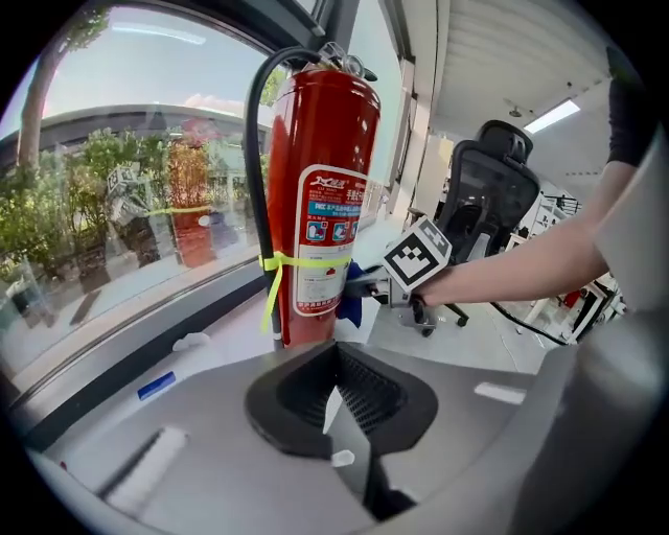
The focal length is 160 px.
- Give me the range from the camera to the spot at pixel (461, 192). I need it in inches.
= 22.2
- the spot at pixel (302, 259) further from lens than the spot at pixel (249, 252)
Yes or no?
= no
- What's the depth to the spot at pixel (256, 301)? I need it in inches.
= 14.3
- What distance is the spot at pixel (343, 305) from the camera at? I need it in inches.
= 11.9
- Less than 8.2 in from the camera: is that where the spot at pixel (329, 167) is? Yes or no?
= yes
- What distance separates the spot at pixel (225, 287) from the camera? I need it in inches.
= 12.4
